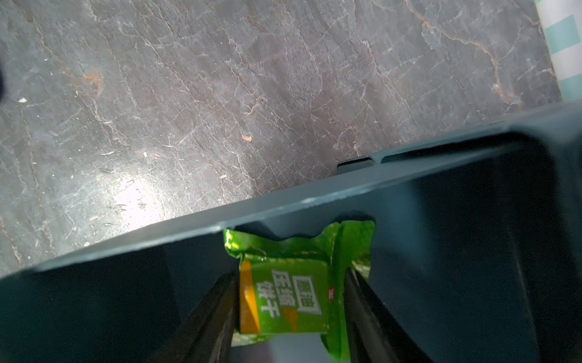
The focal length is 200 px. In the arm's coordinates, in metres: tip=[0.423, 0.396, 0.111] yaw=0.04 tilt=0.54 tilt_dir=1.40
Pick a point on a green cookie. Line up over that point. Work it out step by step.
Green cookie: pixel (282, 301)
Spot straight below the gripper: (287, 291)
Gap right in the picture: about -0.002 m
Gap up in the picture: about -0.003 m
Picture right, in the arm's axes = (cos(yaw), sin(yaw)) = (cos(0.04), sin(0.04)) = (0.999, 0.040)
Picture up, in the arm's axes = (-sin(yaw), cos(yaw)) = (-0.040, 0.999)
Move = gap right * picture right + gap up * picture up = -0.002 * (0.999, 0.040) + (-0.003) * (-0.040, 0.999) = (-0.002, -0.003) m
New position = tip + move = (0.423, 0.396) + (-0.002, -0.003) = (0.421, 0.393) m
Length of the move = sqrt((-0.002)^2 + (-0.003)^2) = 0.004 m
Lined up to begin with (within 0.02 m)? 0.004 < 0.02, so yes
